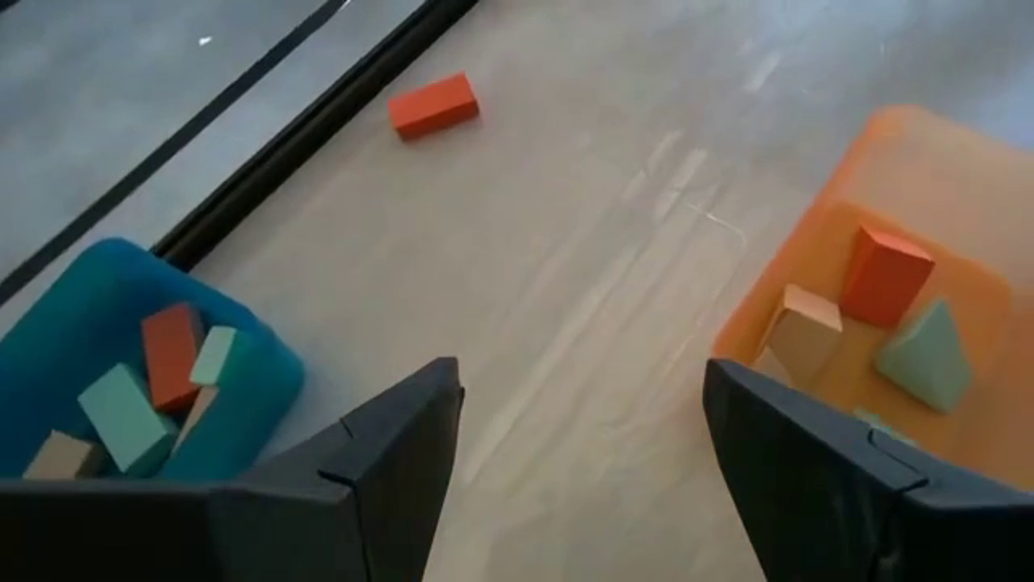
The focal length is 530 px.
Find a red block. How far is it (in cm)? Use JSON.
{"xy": [887, 274], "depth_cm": 27.7}
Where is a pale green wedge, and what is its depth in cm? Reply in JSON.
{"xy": [926, 356], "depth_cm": 25.0}
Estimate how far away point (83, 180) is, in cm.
151.7
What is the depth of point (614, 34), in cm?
39.9
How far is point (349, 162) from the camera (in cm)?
37.4
